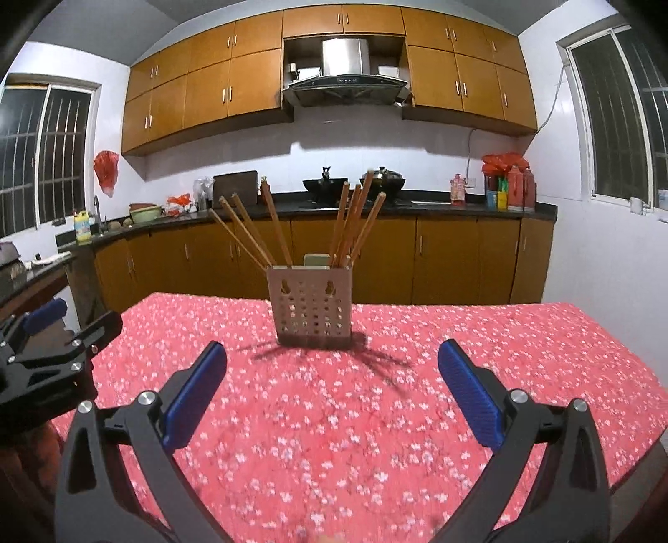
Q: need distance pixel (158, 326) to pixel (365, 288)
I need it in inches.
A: around 51.2 inches
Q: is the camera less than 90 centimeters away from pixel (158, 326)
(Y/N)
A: Y
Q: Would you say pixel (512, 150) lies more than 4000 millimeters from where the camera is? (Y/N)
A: N
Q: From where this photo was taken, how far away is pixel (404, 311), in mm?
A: around 536 millimeters
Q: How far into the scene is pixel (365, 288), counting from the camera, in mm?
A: around 1620 millimeters
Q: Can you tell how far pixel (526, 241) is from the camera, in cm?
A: around 143.6 centimeters
